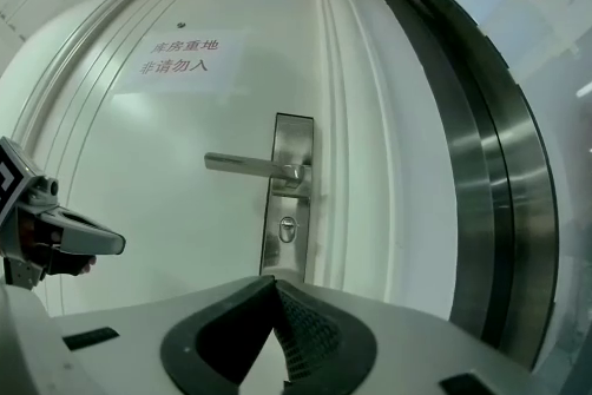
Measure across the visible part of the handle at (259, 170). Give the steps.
True size ~ 12.9 cm
Edge pixels: (204, 161), (302, 177)
Apparent size = sqrt((302 - 204)**2 + (177 - 161)**2) = 99 px
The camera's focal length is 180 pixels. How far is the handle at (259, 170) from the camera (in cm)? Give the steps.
Depth = focal length * true size / apparent size = 180 * 12.9 / 99 = 23.5 cm
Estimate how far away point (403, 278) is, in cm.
21.7
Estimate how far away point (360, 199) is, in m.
0.241
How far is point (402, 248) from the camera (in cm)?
22.4
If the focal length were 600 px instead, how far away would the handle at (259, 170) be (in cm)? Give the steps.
Depth = focal length * true size / apparent size = 600 * 12.9 / 99 = 78.2 cm
